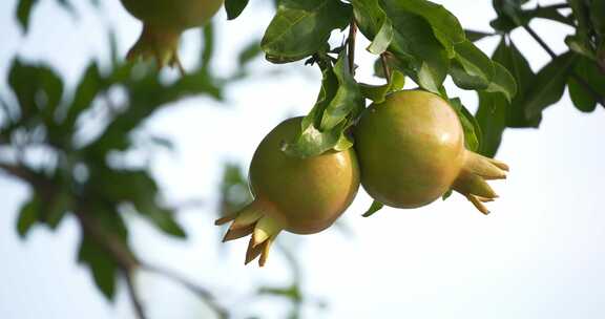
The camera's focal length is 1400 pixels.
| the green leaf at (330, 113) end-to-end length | 6cm. |
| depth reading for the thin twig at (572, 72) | 105cm. |
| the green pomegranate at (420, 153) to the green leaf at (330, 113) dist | 6cm. |
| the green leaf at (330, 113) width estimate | 2cm. |
